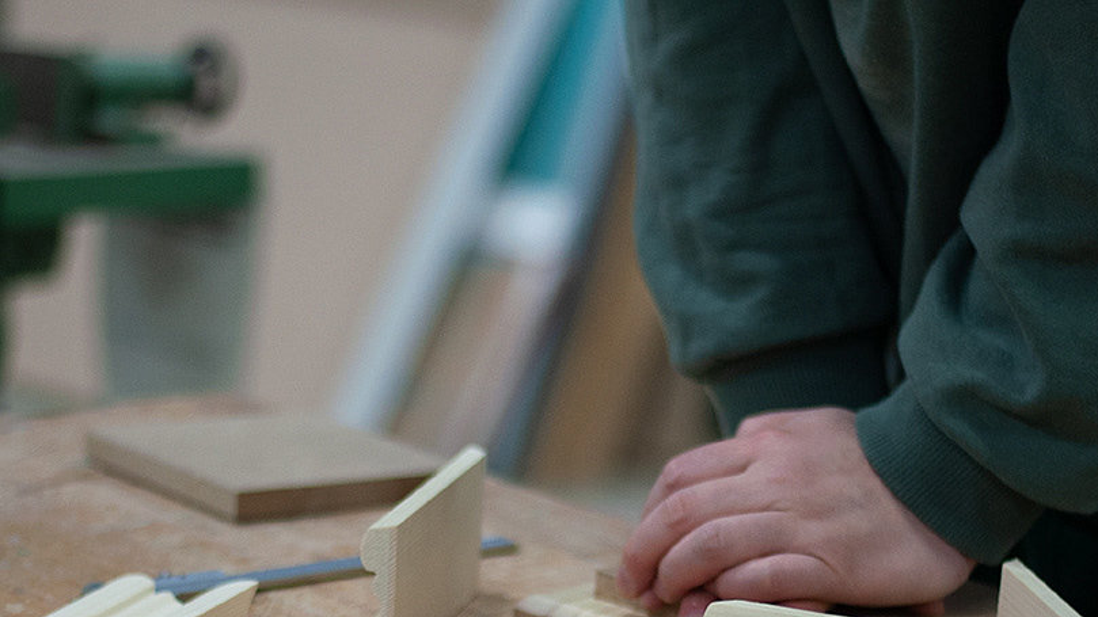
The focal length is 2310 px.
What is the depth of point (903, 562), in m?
0.896
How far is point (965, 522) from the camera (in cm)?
89.3
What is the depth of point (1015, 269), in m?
0.853
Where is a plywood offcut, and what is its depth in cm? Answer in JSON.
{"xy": [259, 464], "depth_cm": 108.2}
